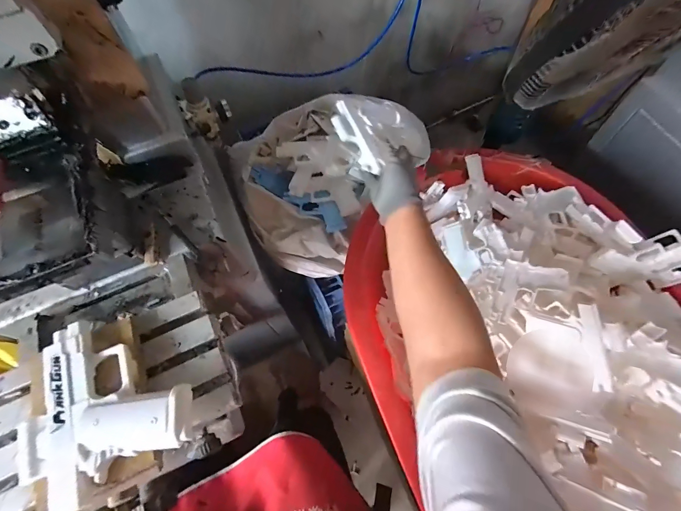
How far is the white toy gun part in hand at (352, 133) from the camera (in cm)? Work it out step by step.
Edge pixels: (335, 104), (380, 172)
True span ≈ 13.2 cm
Apparent span = sqrt((380 - 335)^2 + (172 - 104)^2) = 82 px
Focal length ≈ 320 px
Depth = focal length * true span / apparent span = 320 * 13.2 / 82 = 51.5 cm
